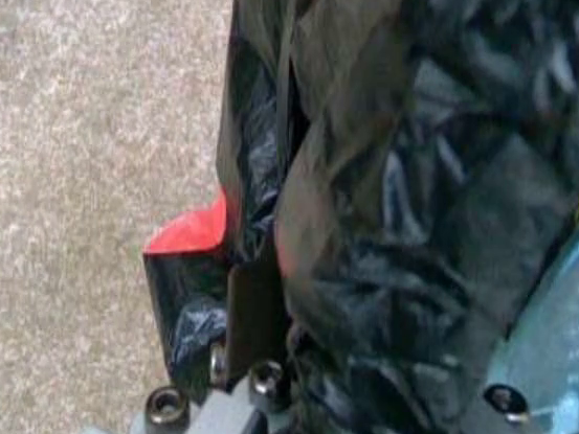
foreground pick, pixel 56,58 vs pixel 407,267:
Pixel 407,267.
pixel 404,191 depth estimate:
63 millimeters.
pixel 147,136 vs pixel 117,347 nearer:
Pixel 117,347.
distance camera to pixel 106,191:
348 millimeters.
straight-line distance pixel 56,58 to pixel 117,347:
174 millimeters.
depth at pixel 82,205:
340 millimeters.
pixel 407,267 to pixel 82,205 dist:
316 millimeters.
real distance pixel 106,191 to pixel 404,191:
318 millimeters.
